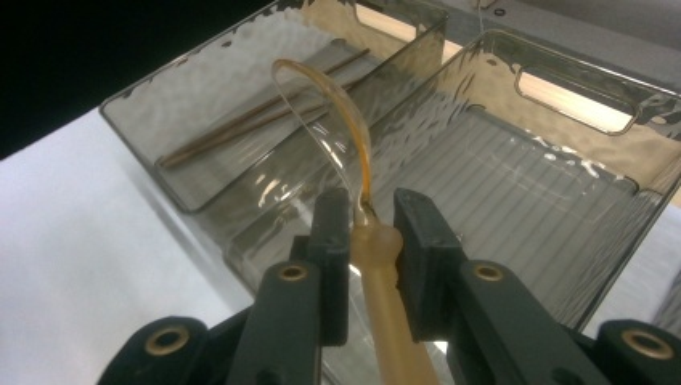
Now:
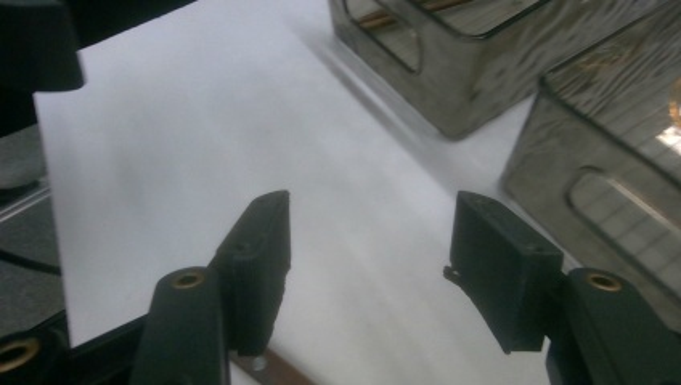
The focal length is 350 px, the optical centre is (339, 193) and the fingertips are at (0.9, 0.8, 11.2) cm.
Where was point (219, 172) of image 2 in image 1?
[43, 326]
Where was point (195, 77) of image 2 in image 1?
[28, 225]
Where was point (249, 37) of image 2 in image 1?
[82, 177]
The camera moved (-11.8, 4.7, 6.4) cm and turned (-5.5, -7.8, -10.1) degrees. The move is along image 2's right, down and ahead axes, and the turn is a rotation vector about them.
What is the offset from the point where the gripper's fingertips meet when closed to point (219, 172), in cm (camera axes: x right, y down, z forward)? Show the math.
In image 1: (43, 326)
Lens distortion: small
With the camera's turn undone = (43, 326) rotated by (5.5, 7.8, 10.1) degrees = (109, 235)
Shift in x = 109 - 219 = -110 px
Pixels from centre = 109 - 339 = -230 px
Depth = (focal length * move right - pixels from centre * move ahead) / shift = (350 * (-11.8) - (-230) * 6.4) / (-110) = (-4130 - (-1472)) / (-110) = -2658 / (-110) = 24.2 cm
Right of the camera = (x - centre x) * depth / focal length = (219 - 339) * 24.2 / 350 = -8.3 cm
Down from the camera = (y - centre y) * depth / focal length = (172 - 193) * 24.2 / 350 = -1.5 cm
From the fingertips = (right, down, depth) - fingertips = (-8.3, -1.5, 24.2) - (0.9, 0.8, 11.2) = (-9.2, -2.3, 13.0) cm
If I closed now, would that point be between the fingertips? no
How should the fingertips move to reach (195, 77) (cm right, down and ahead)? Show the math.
In image 1: (28, 225)
Lens distortion: small
With the camera's turn undone = (28, 225) rotated by (5.5, 7.8, 10.1) degrees = (106, 144)
Shift in x = 106 - 195 = -89 px
Pixels from centre = 106 - 339 = -233 px
Depth = (focal length * move right - pixels from centre * move ahead) / shift = (350 * (-11.8) - (-233) * 6.4) / (-89) = (-4130 - (-1491.2)) / (-89) = -2638.8 / (-89) = 29.6 cm
Right of the camera = (x - centre x) * depth / focal length = (195 - 339) * 29.6 / 350 = -12.2 cm
Down from the camera = (y - centre y) * depth / focal length = (77 - 193) * 29.6 / 350 = -9.8 cm
From the fingertips = (right, down, depth) - fingertips = (-12.2, -9.8, 29.6) - (0.9, 0.8, 11.2) = (-13.1, -10.6, 18.4) cm
If I closed now, would that point be between the fingertips? no
